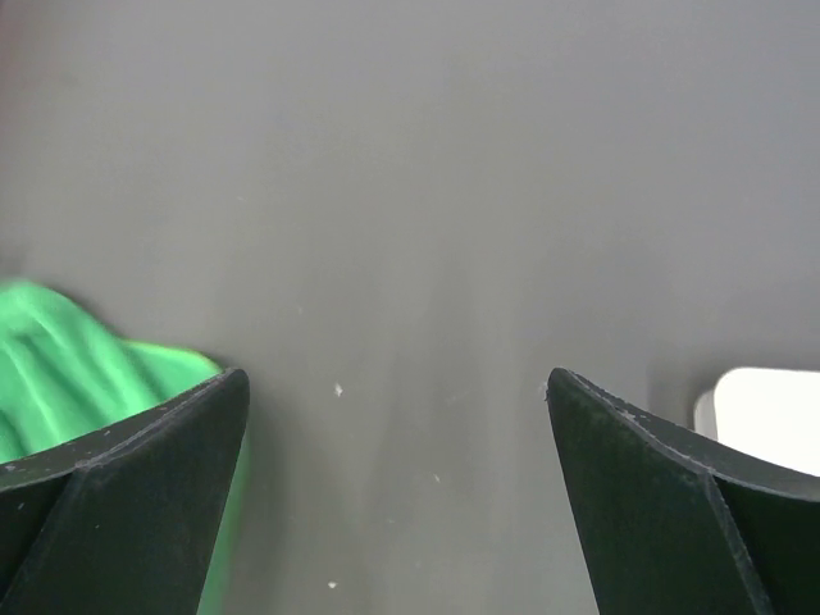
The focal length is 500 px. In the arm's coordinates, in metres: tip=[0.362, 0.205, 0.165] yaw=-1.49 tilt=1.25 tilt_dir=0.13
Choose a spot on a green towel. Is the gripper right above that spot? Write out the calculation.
Green towel: pixel (74, 378)
Spot straight below the gripper: (437, 441)
Gap right in the picture ≈ -0.231 m
Gap up in the picture ≈ 0.040 m
Picture right, in the arm's axes = (cos(yaw), sin(yaw)) = (cos(-1.49), sin(-1.49)) = (0.081, -0.997)
Picture up, in the arm's axes = (-sin(yaw), cos(yaw)) = (0.997, 0.081)
Move = gap right × picture right + gap up × picture up = -0.231 × (0.081, -0.997) + 0.040 × (0.997, 0.081) = (0.021, 0.234) m
Goal = tip + move = (0.362, 0.205) + (0.021, 0.234) = (0.383, 0.439) m
Length of the move = √(0.021² + 0.234²) = 0.235 m
Lined up (within 0.02 m)? 0.235 ≥ 0.02, so no
